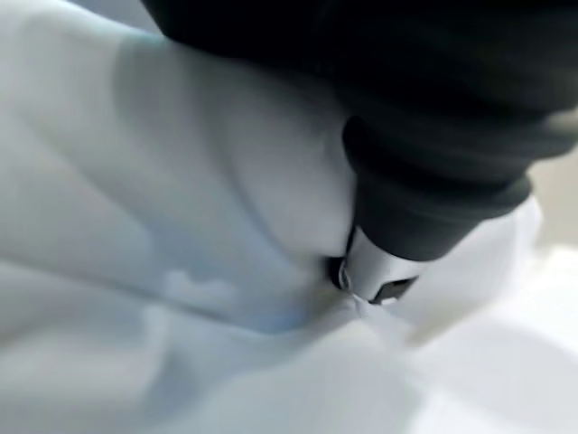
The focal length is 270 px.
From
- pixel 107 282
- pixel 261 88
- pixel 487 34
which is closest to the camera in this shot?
pixel 487 34

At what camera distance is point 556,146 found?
0.310ft

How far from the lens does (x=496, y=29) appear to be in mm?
66

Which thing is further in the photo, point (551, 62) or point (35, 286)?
point (35, 286)

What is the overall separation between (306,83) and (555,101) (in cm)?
8.0

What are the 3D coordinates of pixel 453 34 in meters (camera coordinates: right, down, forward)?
(0.041, -0.050, 0.072)

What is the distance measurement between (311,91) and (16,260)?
169mm

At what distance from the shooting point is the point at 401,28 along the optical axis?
0.077 metres

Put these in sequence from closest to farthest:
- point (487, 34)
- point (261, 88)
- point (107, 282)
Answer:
point (487, 34) < point (261, 88) < point (107, 282)

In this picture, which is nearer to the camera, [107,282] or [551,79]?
[551,79]

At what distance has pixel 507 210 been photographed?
0.085 meters

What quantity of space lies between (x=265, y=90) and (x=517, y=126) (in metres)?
0.088

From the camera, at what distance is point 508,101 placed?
8.2 cm

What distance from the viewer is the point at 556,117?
8.6 cm

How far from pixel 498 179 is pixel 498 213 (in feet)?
0.036

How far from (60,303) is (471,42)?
0.644 feet

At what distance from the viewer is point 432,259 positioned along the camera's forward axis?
0.114 m

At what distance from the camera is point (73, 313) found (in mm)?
150

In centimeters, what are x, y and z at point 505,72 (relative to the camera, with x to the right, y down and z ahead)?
(5.6, -4.1, 7.3)

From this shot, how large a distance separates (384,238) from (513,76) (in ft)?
0.204

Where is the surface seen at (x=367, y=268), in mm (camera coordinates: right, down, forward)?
(33, 20, 126)

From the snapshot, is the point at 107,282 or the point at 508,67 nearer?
the point at 508,67

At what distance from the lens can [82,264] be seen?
13.6 centimetres
